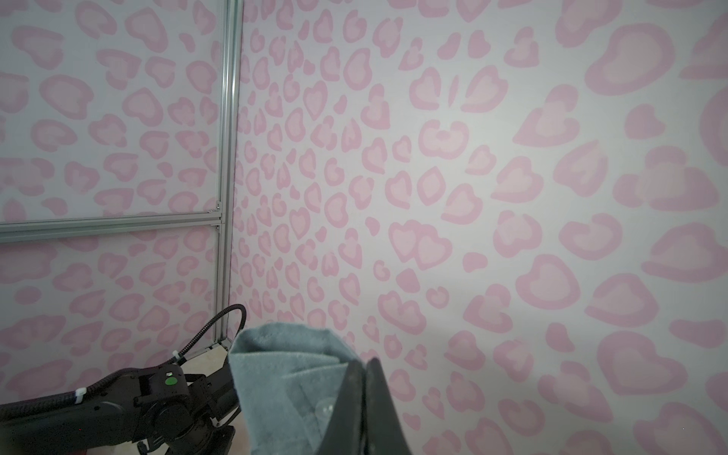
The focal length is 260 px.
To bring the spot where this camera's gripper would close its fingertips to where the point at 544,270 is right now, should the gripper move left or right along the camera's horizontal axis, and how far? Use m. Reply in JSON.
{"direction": "right", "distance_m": 0.254}

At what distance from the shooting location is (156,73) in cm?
58.0

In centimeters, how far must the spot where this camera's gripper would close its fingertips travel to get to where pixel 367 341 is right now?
47.2

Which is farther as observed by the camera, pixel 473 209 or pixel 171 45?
pixel 171 45

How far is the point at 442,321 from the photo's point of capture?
441mm

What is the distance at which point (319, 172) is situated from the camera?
0.58 m

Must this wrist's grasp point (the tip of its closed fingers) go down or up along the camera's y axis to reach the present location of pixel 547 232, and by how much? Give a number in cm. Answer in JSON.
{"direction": "up", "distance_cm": 4.6}

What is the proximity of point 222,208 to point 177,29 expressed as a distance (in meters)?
0.41

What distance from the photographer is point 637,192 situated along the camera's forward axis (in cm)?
29.6

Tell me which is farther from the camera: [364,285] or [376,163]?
[364,285]

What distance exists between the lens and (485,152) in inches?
15.13

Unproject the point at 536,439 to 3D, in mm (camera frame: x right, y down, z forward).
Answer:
(255, 288, 370)

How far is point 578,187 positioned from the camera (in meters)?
0.33

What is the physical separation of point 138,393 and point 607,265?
62.9cm

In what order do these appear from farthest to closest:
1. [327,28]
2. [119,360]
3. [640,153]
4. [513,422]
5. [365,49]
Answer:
[119,360] > [327,28] > [365,49] > [513,422] > [640,153]

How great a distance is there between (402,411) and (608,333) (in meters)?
0.36

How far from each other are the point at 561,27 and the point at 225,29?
0.73 m

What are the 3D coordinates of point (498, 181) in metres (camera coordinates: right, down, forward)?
(0.203, -0.065, 0.378)

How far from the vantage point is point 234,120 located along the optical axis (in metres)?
0.71

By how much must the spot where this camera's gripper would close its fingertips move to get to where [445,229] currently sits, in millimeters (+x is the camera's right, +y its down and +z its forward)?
(142, -48, 333)

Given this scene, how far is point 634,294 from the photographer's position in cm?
30.2

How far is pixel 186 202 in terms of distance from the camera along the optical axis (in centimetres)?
69.8

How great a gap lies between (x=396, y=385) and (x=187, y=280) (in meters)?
0.66

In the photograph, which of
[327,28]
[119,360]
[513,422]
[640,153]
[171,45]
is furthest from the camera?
[119,360]

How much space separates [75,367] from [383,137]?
874 mm

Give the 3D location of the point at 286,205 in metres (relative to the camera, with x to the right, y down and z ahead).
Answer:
(-0.190, -0.054, 0.645)

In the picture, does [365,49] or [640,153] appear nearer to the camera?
[640,153]
